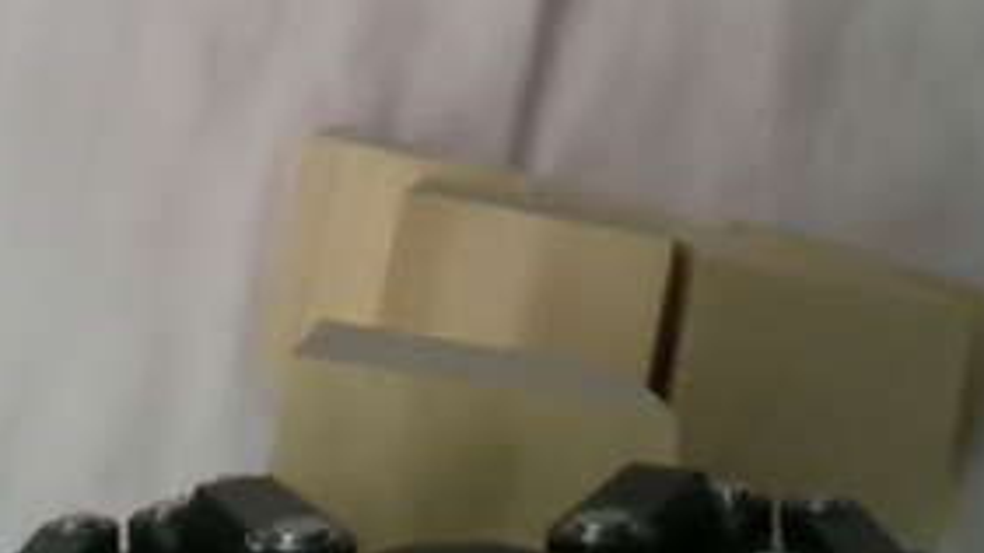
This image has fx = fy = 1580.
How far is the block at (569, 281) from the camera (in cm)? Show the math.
Physical size ≈ 5.8 cm
Edge pixels: (394, 244), (665, 302)
Apparent size = √((665 - 394)² + (302 - 244)²) = 277 px
Depth = focal length · physical size / apparent size = 1580 · 5.8 / 277 = 33.1 cm
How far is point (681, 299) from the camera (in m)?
0.332
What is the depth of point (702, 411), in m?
0.330
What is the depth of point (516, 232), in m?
0.330
